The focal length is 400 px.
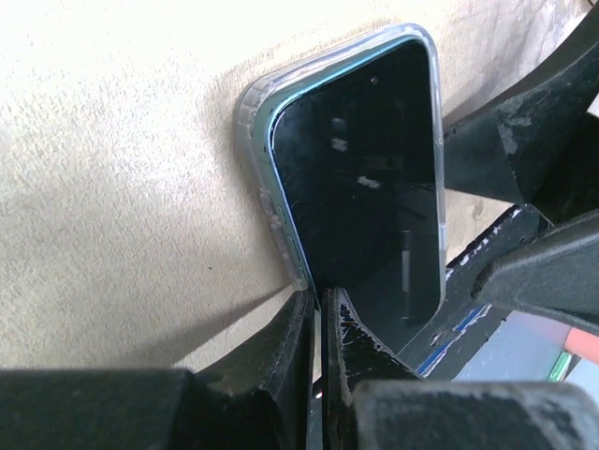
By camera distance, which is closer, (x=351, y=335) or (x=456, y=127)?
(x=351, y=335)

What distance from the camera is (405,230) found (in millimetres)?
160

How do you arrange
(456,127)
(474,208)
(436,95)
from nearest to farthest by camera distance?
(436,95), (456,127), (474,208)

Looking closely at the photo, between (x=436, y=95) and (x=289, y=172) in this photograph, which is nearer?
(x=289, y=172)

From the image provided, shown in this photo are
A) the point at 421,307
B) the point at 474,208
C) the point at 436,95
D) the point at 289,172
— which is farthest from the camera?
the point at 474,208

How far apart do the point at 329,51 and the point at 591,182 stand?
5.08 inches

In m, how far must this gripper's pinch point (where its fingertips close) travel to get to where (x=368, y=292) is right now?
0.02

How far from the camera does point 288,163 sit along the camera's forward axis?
11.7cm

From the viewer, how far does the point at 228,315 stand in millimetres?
145

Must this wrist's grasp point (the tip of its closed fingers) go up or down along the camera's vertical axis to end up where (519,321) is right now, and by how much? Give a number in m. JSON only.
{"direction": "down", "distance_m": 0.070}

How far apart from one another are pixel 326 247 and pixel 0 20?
9.7 cm

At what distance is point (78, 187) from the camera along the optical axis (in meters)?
0.10

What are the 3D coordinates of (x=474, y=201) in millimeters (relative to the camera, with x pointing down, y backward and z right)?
(-15, -239, 108)

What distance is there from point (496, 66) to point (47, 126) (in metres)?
0.20

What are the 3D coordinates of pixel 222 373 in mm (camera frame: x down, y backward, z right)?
(27, -75, -14)

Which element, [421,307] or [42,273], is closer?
[42,273]

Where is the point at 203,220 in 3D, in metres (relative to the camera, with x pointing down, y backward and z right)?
(-0.001, -0.125, -0.029)

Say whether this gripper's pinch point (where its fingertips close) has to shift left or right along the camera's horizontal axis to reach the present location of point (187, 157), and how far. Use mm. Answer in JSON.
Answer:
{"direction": "left", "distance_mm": 39}

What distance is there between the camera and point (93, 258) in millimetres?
109

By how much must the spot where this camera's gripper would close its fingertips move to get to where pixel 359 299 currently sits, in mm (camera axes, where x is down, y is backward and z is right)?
(3, -12, 16)

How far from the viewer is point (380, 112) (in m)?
0.13

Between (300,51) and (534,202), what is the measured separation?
142 millimetres

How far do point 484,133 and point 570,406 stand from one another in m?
0.16

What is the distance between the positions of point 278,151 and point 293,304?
0.149 feet

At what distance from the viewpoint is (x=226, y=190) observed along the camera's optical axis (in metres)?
0.13

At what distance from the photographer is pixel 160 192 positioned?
114 millimetres

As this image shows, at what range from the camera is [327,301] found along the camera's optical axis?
128mm
